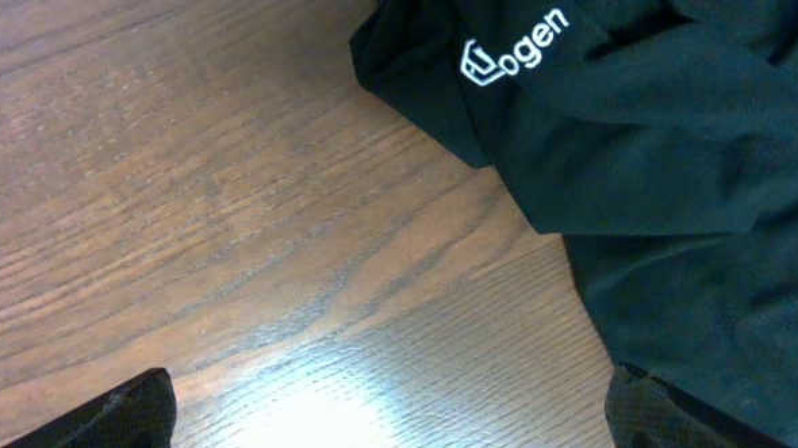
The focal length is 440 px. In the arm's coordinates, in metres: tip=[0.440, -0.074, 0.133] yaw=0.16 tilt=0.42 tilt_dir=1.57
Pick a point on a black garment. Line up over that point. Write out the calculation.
Black garment: at (648, 136)
Where the gripper would land: (369, 303)
Gap right in the image ≈ 0.131 m
Gap up in the image ≈ 0.085 m
Image right, in the arm's axes = (cos(yaw), sin(yaw)) = (cos(0.16), sin(0.16)) = (0.987, 0.159)
Image up, in the arm's axes = (-sin(yaw), cos(yaw)) = (-0.159, 0.987)
Move = gap right * image right + gap up * image up = 0.131 * (0.987, 0.159) + 0.085 * (-0.159, 0.987) = (0.116, 0.105) m
New position = tip + move = (0.440, -0.074) + (0.116, 0.105) = (0.556, 0.031) m
Distance to move = sqrt(0.116^2 + 0.105^2) = 0.156 m
Lined up already (within 0.02 m)? 0.156 >= 0.02, so no
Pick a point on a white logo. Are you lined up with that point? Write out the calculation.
White logo: at (482, 69)
Where the gripper would land: (369, 303)
Gap right in the image ≈ 0.051 m
Gap up in the image ≈ 0.113 m
Image right, in the arm's axes = (cos(yaw), sin(yaw)) = (cos(0.16), sin(0.16)) = (0.987, 0.159)
Image up, in the arm's axes = (-sin(yaw), cos(yaw)) = (-0.159, 0.987)
Move = gap right * image right + gap up * image up = 0.051 * (0.987, 0.159) + 0.113 * (-0.159, 0.987) = (0.032, 0.120) m
New position = tip + move = (0.440, -0.074) + (0.032, 0.120) = (0.472, 0.046) m
Distance to move = sqrt(0.032^2 + 0.120^2) = 0.124 m
Lined up (within 0.02 m)? 0.124 >= 0.02, so no
